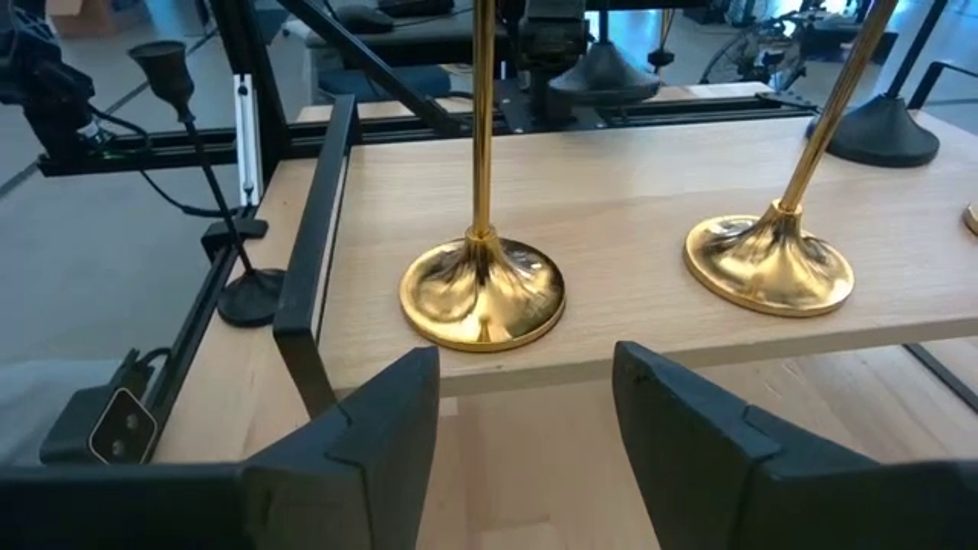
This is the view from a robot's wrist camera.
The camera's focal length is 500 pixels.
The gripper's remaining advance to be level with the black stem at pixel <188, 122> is 23.5cm.
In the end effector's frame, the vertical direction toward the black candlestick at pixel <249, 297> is down.
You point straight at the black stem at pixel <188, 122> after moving 20.1cm to the left and 3.9cm up.
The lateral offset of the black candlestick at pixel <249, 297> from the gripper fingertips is 21.4cm to the left.
